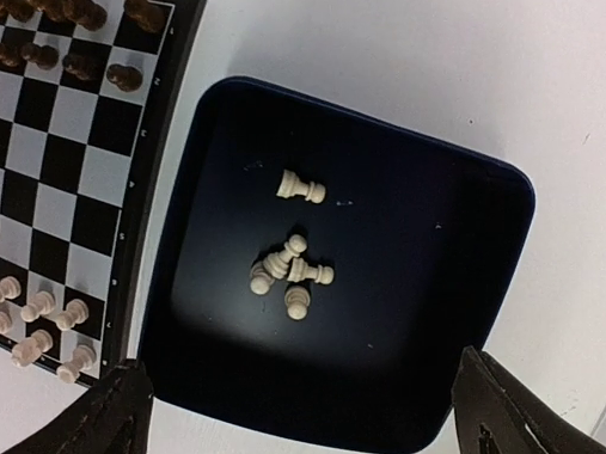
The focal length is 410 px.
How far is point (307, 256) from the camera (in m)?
0.252
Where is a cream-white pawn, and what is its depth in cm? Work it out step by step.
Location: (293, 186)
Endpoints: (281, 183), (325, 194)
Size in pixels = √((325 − 281)² + (194 − 183)²) = 45 px
Real size ≈ 2.7 cm
Distance = focal length × real size / size in pixels = 410 × 2.7 / 45 = 24.6 cm
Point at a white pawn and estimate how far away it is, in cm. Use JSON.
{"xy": [41, 305], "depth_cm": 22.6}
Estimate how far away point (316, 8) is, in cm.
24.3
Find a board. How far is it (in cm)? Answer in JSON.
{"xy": [46, 157], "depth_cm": 23.0}
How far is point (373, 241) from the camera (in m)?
0.252
